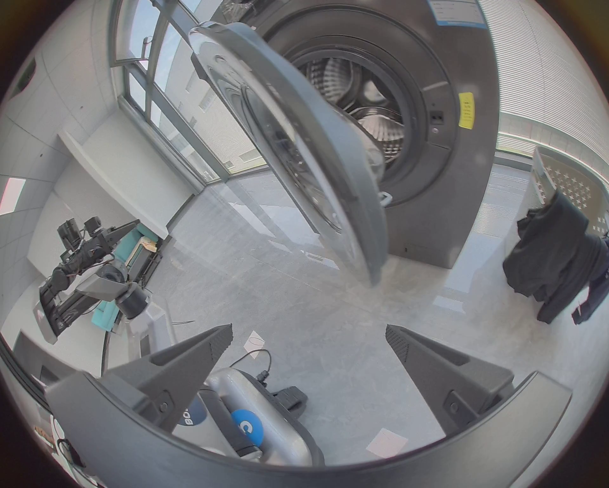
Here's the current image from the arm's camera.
Q: Tell me by how much the spot at (165,230) is farther from the camera than the spot at (239,158).
A: about 51.9cm
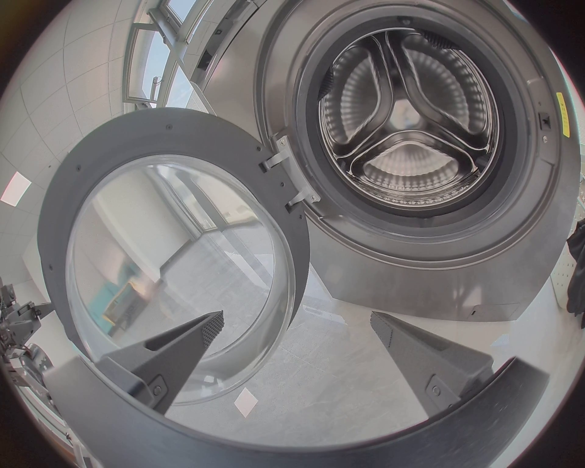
Q: Tell me by how much the spot at (345,302) is farther from the camera than the spot at (375,292).
A: about 14.8cm
